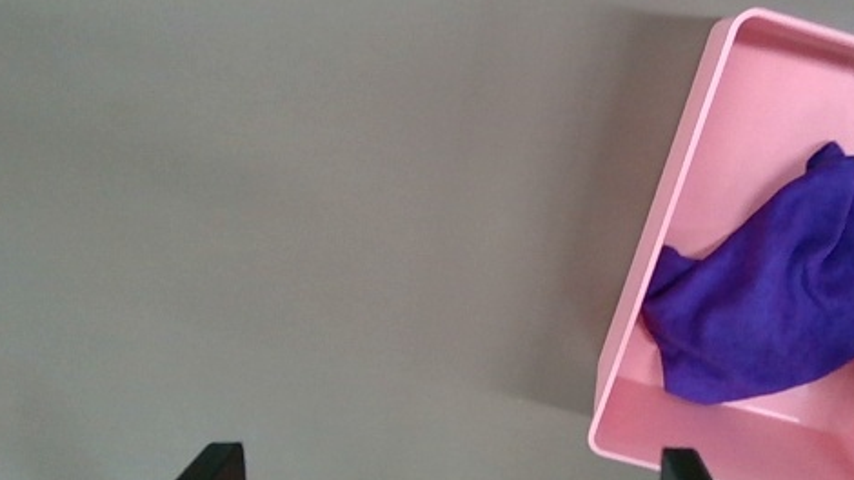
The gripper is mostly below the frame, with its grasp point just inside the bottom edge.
- Teleop check — nudging the hand 80 centimeters forward, would it still be short of the cloth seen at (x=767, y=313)? True or false?
- false
- Operator question: is the cloth to the gripper's left in this view? True or false?
- false
